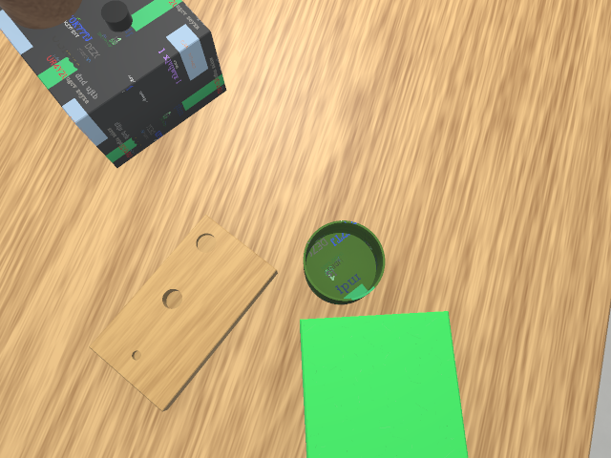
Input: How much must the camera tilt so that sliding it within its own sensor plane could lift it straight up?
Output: approximately 74 degrees
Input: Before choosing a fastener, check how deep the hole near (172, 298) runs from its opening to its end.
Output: approximately 0.009 m
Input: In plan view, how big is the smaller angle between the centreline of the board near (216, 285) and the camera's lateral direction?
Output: approximately 52 degrees
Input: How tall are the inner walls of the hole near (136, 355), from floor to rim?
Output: approximately 0.004 m
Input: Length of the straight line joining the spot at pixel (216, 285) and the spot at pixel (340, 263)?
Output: approximately 0.074 m
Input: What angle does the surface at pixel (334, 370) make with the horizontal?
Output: approximately 0 degrees
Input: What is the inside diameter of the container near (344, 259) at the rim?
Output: approximately 0.043 m
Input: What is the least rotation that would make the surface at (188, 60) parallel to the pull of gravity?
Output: approximately 0 degrees
